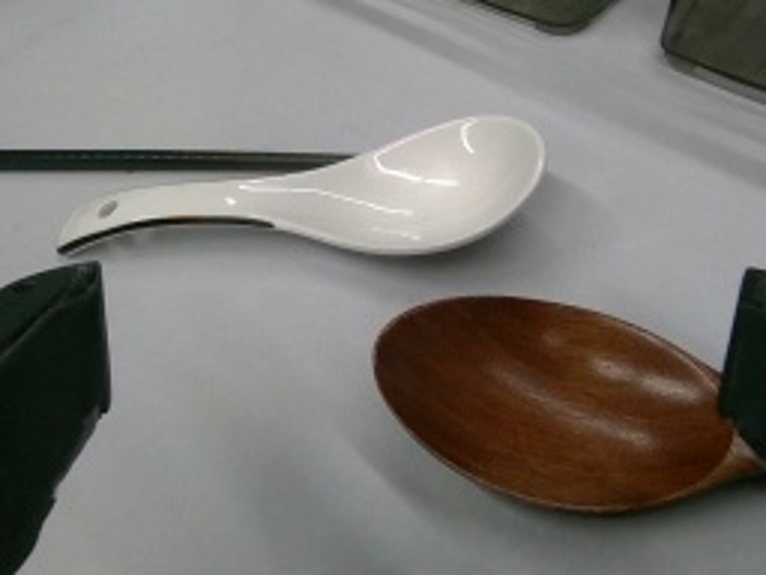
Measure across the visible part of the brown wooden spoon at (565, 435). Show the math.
Real size ~ 3.8 cm
Edge pixels: (554, 507), (586, 312)
Size in pixels = sqrt((586 - 554)**2 + (507 - 312)**2) = 198 px
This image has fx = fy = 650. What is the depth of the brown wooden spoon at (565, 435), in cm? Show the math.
Depth = focal length * real size / size in pixels = 650 * 3.8 / 198 = 12.5 cm
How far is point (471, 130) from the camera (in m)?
0.16
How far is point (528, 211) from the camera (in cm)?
16.7
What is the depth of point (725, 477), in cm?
11.0
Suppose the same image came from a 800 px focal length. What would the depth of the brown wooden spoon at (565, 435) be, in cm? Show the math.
Depth = focal length * real size / size in pixels = 800 * 3.8 / 198 = 15.4 cm
